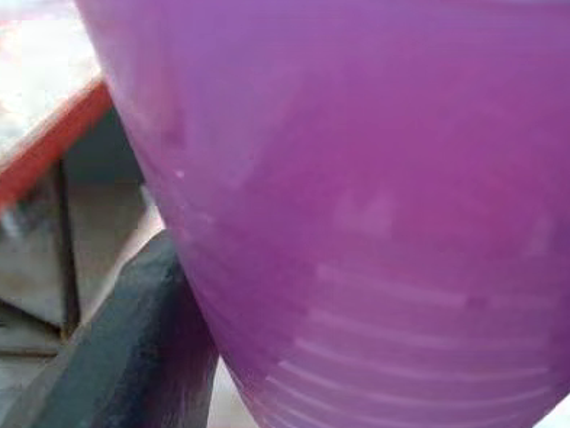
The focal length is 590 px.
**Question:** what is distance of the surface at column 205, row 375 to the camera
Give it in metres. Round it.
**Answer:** 0.08 m

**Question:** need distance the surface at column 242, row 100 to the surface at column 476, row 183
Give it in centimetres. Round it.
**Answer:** 2 cm

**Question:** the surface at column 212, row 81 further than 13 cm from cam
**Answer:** no

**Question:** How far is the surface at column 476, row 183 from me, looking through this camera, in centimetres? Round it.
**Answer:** 5 cm

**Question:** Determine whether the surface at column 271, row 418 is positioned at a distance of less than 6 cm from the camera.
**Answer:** no

